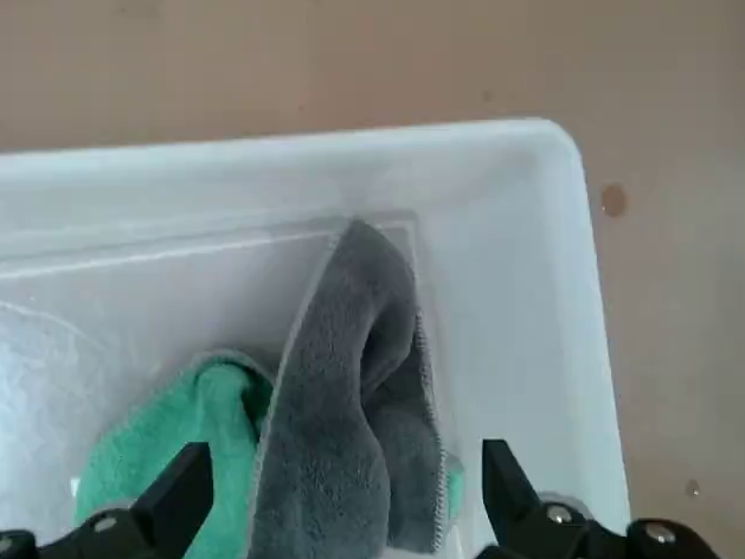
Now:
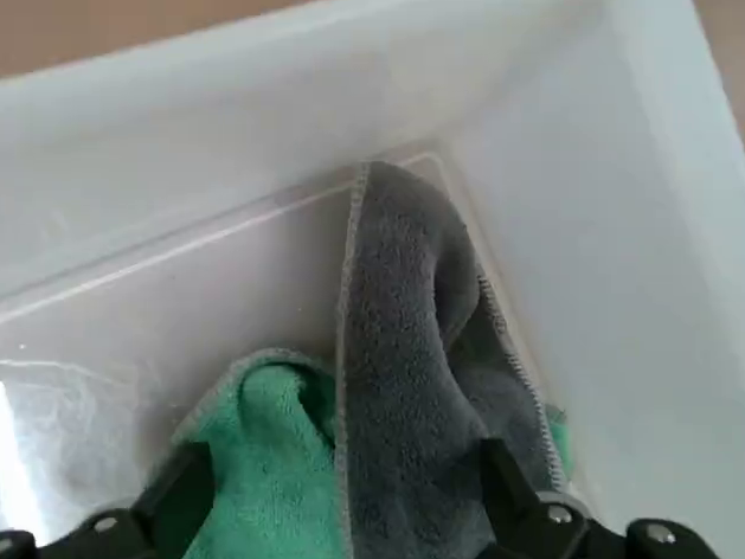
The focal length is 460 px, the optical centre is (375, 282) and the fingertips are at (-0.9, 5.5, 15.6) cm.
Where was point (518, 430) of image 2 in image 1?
[418, 469]
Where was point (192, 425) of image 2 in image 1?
[151, 396]
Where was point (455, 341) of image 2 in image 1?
[381, 379]
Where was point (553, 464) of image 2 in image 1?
[441, 506]
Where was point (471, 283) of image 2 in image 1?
[406, 339]
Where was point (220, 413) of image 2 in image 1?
[175, 392]
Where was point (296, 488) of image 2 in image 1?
[220, 467]
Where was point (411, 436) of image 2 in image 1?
[315, 448]
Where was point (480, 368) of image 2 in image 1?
[398, 411]
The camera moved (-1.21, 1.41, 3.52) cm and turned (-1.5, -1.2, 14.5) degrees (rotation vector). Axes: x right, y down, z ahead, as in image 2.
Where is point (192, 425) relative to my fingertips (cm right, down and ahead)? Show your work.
Match in image 1: (151, 396)
Lens distortion: small
Without the rotation = (151, 396) rotated by (1.5, 1.2, -14.5) degrees = (198, 433)
Shift in y = 433 - 425 = 8 px, too small to triangulate
Depth by eye ~ 14.9 cm
Right of the camera = (x - centre x) * depth / focal length = (192 - 375) * 14.9 / 460 = -5.9 cm
Down from the camera = (y - centre y) * depth / focal length = (425 - 282) * 14.9 / 460 = 4.6 cm
Offset = (right, down, depth) - fingertips = (-5.9, 4.6, 14.9) - (-0.9, 5.5, 15.6) = (-5.0, -0.9, -0.7) cm
Between the fingers? no
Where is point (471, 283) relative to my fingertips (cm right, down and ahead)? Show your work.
Match in image 1: (406, 339)
Lens distortion: small
Without the rotation = (406, 339) rotated by (1.5, 1.2, -14.5) degrees = (427, 316)
Shift in x = 427 - 471 = -44 px
Pixels from centre = 427 - 375 = 52 px
Depth = (focal length * move right - pixels from centre * move ahead) / shift = (460 * (-1.21) - 52 * 3.52) / (-44) = (-556.6 - 183.04) / (-44) = -739.64 / (-44) = 16.8 cm
Right of the camera = (x - centre x) * depth / focal length = (471 - 375) * 16.8 / 460 = 3.5 cm
Down from the camera = (y - centre y) * depth / focal length = (283 - 282) * 16.8 / 460 = 0.0 cm
Offset = (right, down, depth) - fingertips = (3.5, 0.0, 16.8) - (-0.9, 5.5, 15.6) = (4.4, -5.5, 1.2) cm
Between the fingers? no
